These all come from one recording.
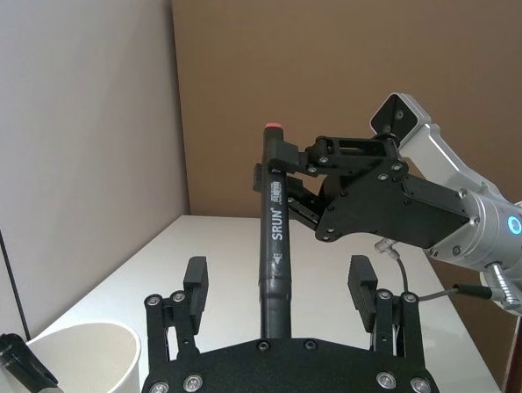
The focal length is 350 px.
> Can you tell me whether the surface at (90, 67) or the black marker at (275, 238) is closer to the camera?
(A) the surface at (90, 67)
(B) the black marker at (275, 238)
B
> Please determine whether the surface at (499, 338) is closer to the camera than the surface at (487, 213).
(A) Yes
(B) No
B
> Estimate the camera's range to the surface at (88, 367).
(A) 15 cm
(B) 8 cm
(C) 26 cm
C
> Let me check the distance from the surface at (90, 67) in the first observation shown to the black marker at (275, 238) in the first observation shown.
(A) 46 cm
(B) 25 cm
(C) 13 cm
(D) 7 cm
A
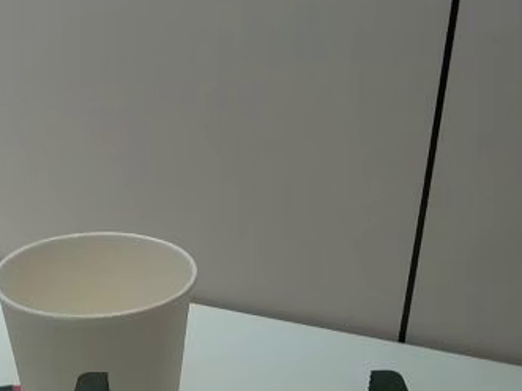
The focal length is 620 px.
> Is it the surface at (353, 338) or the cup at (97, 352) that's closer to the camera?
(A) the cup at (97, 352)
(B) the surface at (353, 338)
A
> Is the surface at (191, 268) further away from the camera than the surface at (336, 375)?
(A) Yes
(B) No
B
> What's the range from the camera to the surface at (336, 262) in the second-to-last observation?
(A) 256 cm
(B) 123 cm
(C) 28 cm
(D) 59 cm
D
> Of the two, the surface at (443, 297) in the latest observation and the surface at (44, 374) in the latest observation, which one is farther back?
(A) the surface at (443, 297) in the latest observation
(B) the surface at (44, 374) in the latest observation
A
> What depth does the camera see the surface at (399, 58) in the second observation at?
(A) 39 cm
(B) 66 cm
A
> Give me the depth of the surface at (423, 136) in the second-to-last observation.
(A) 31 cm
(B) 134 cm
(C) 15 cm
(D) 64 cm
A
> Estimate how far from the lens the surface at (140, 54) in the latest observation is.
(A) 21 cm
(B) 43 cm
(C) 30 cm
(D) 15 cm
B
